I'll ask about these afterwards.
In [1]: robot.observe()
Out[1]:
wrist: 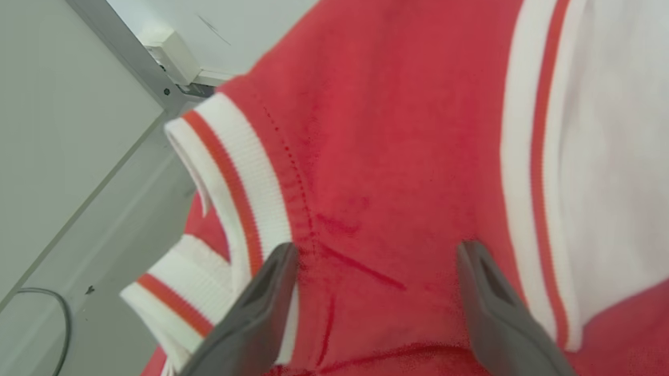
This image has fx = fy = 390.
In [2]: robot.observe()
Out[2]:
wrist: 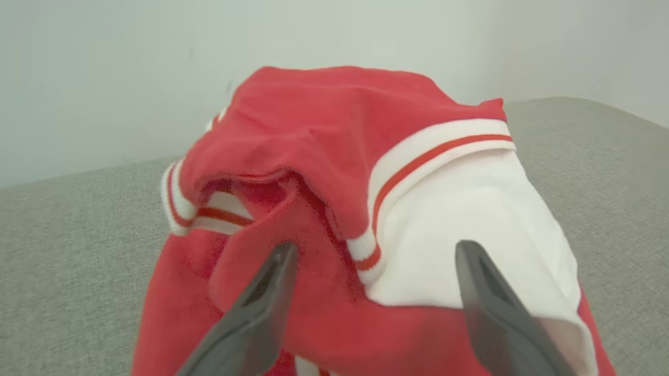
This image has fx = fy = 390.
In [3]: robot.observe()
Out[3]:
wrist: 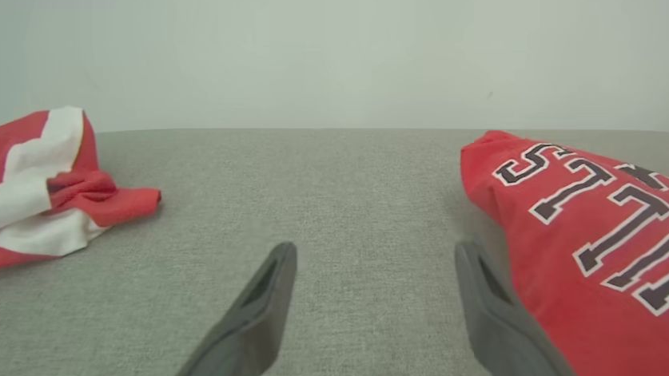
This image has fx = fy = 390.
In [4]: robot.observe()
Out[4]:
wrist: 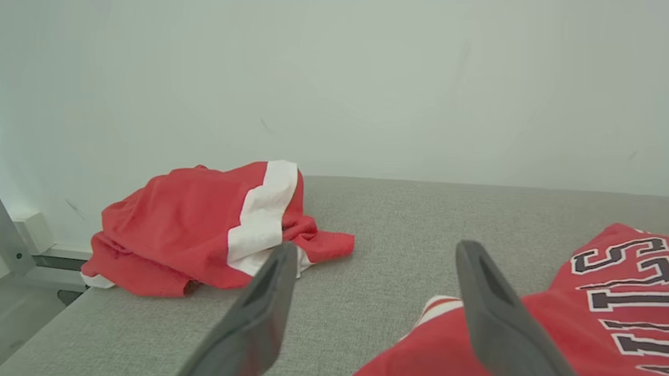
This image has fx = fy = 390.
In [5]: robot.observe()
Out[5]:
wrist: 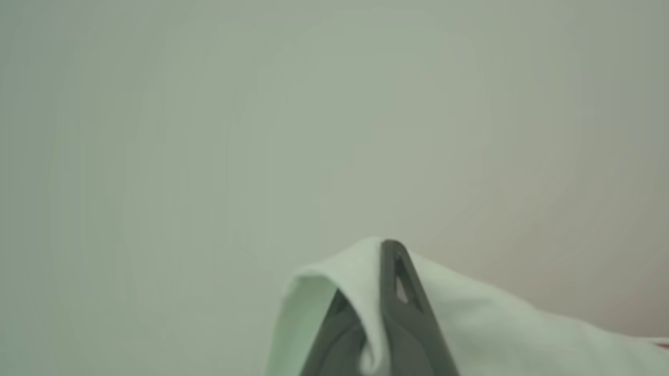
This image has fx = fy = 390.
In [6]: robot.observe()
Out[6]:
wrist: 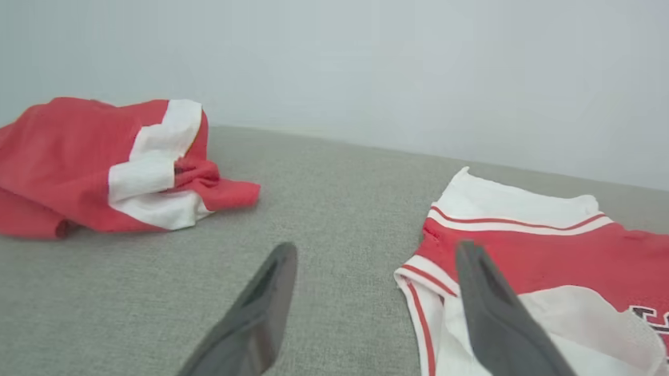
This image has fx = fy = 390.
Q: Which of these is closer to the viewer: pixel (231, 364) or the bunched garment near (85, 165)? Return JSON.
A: {"result": "pixel (231, 364)"}
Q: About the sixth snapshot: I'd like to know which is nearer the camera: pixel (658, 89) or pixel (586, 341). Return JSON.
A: {"result": "pixel (586, 341)"}
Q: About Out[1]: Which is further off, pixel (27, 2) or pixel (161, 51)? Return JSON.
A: {"result": "pixel (161, 51)"}
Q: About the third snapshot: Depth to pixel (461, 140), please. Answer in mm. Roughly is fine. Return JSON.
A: {"result_mm": 393}
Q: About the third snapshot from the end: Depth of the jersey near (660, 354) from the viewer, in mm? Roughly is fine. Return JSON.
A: {"result_mm": 161}
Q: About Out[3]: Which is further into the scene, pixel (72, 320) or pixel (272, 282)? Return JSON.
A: {"result": "pixel (72, 320)"}
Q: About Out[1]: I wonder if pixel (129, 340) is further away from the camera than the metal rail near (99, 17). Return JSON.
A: {"result": false}
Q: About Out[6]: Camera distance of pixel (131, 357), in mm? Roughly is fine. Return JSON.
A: {"result_mm": 195}
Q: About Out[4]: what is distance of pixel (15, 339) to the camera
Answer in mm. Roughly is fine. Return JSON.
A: {"result_mm": 744}
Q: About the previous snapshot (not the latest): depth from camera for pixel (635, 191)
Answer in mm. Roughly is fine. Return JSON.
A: {"result_mm": 358}
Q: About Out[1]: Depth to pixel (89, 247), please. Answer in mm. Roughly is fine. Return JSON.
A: {"result_mm": 665}
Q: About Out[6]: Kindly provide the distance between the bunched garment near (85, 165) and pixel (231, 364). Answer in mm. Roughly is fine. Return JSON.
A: {"result_mm": 275}
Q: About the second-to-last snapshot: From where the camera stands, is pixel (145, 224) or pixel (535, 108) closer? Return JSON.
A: {"result": "pixel (145, 224)"}
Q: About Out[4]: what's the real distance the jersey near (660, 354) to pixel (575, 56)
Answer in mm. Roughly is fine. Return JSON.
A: {"result_mm": 474}
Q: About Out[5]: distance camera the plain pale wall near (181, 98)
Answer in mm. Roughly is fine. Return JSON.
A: {"result_mm": 265}
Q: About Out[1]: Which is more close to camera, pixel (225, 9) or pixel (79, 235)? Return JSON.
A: {"result": "pixel (225, 9)"}
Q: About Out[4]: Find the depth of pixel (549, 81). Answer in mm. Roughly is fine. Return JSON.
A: {"result_mm": 538}
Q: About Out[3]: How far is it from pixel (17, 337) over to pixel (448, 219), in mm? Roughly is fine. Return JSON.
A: {"result_mm": 254}
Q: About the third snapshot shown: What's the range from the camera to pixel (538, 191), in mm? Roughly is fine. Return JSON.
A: {"result_mm": 194}
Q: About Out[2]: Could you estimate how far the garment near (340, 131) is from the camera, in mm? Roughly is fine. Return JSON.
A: {"result_mm": 119}
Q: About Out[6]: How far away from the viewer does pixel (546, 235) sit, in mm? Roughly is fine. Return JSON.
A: {"result_mm": 288}
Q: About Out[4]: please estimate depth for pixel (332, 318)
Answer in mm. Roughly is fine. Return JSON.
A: {"result_mm": 255}
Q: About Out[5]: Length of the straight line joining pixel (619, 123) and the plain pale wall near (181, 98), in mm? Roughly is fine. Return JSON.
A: {"result_mm": 343}
